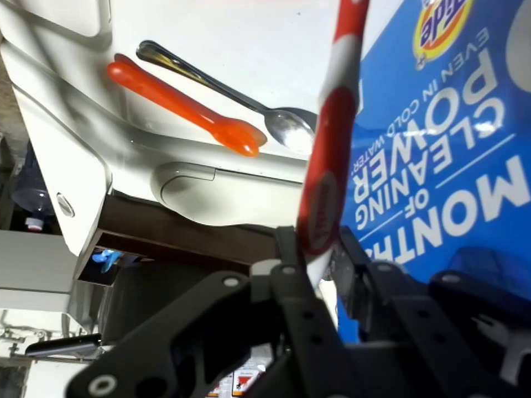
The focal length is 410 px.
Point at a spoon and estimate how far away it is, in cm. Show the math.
Pixel: (328, 160)
Endpoints: (315, 139), (350, 145)
Span in pixels = √((350 - 315)² + (145 - 139)²) = 36 px
True span ≈ 1.2 cm
Distance = focal length × true span / span in pixels = 410 × 1.2 / 36 = 13.7 cm
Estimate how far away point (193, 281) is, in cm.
58.9
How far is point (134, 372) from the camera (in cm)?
8.6
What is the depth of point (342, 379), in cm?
7.5
